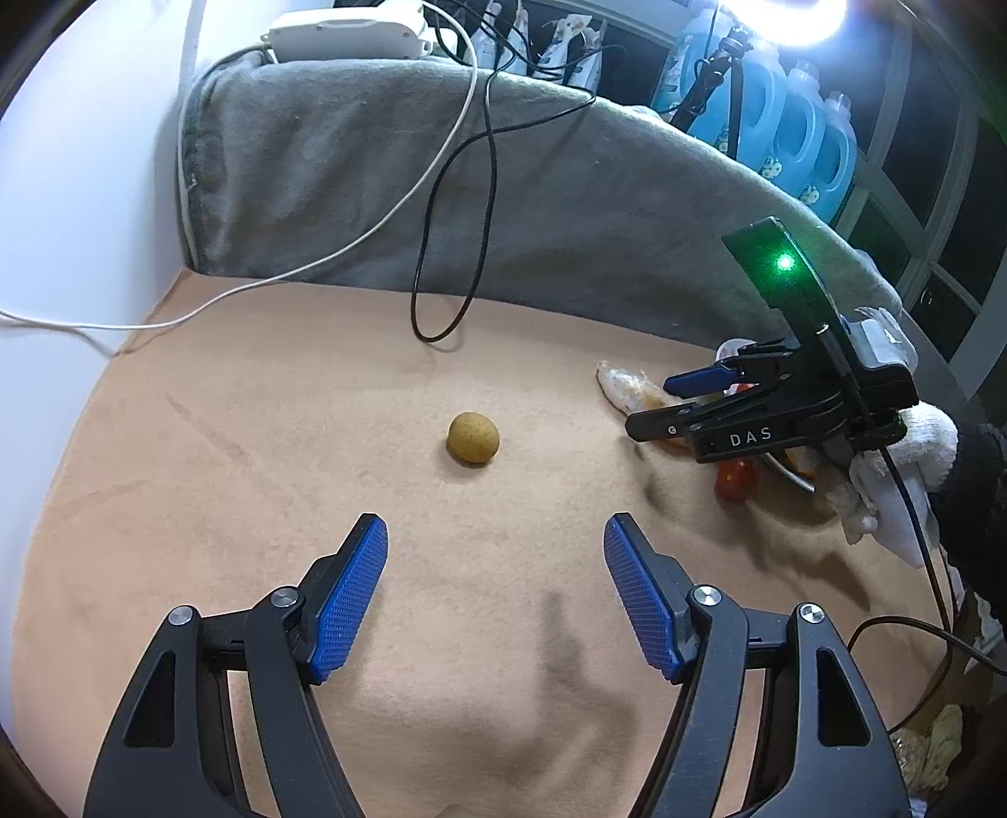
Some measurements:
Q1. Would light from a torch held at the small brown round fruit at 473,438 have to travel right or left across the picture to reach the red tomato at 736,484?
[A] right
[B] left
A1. [A] right

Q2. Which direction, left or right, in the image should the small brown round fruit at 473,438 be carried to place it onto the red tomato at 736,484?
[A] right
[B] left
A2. [A] right

